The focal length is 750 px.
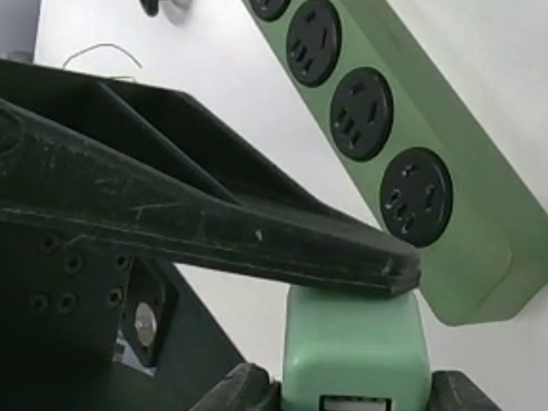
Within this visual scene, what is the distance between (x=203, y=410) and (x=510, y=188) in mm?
182

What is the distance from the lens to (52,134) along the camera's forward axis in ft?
0.430

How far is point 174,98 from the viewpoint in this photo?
0.614 ft

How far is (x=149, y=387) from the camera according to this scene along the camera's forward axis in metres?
0.189

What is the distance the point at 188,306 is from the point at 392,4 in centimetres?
24.1

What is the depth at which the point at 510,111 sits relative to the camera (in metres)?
0.272

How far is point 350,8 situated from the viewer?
1.016ft

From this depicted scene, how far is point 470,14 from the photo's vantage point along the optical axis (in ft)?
0.946

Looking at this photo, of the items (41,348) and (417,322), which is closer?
(417,322)

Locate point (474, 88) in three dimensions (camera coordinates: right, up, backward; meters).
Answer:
(0.077, 0.045, -0.287)

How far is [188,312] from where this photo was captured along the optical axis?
1.583 feet

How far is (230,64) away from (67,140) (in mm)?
313

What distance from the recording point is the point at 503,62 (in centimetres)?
27.6

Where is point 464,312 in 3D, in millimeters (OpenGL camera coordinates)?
(67, -37, -255)

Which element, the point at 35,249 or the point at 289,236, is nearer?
the point at 289,236

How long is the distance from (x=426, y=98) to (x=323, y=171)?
9.1cm

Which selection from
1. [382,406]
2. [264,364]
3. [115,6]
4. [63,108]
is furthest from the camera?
[115,6]

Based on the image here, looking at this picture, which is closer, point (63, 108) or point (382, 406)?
point (382, 406)

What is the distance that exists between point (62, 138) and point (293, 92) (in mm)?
262

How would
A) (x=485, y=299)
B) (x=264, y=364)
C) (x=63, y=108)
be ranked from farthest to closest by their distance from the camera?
1. (x=264, y=364)
2. (x=485, y=299)
3. (x=63, y=108)

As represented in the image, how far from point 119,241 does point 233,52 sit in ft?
1.021

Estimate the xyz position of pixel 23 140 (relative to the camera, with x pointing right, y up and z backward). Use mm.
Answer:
(-40, 10, -130)

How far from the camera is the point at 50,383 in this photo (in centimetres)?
17.9
